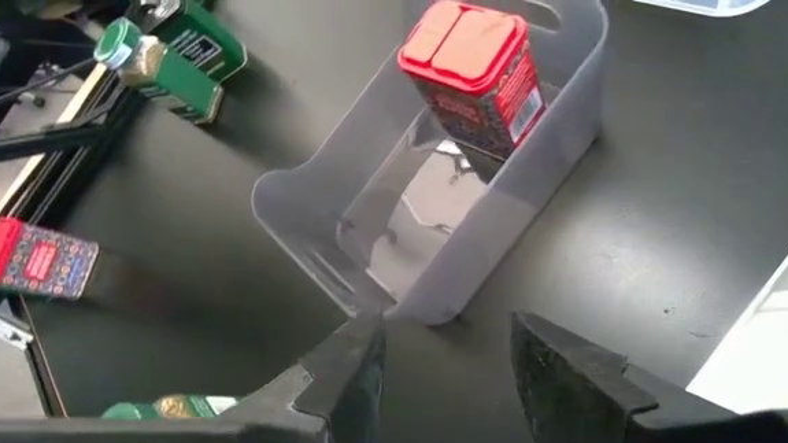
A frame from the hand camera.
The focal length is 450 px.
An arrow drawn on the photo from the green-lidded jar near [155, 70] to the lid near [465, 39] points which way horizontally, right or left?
Right.
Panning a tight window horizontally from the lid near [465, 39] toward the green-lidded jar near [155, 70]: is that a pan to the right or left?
Left.
